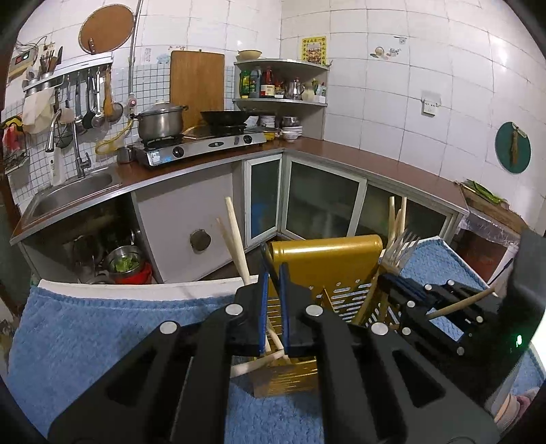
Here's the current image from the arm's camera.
Estimate the real-world distance between point (294,295) and point (298,275). Answer in mm. Roughly is fine. Answer: 87
What distance separates the yellow slotted utensil holder at (328,273) from the camera, in mm? Roughly is fine. Answer: 182
how far away is the kitchen counter at (358,157) from the camera in this shot
Answer in mm. Roughly is fine. Answer: 1191
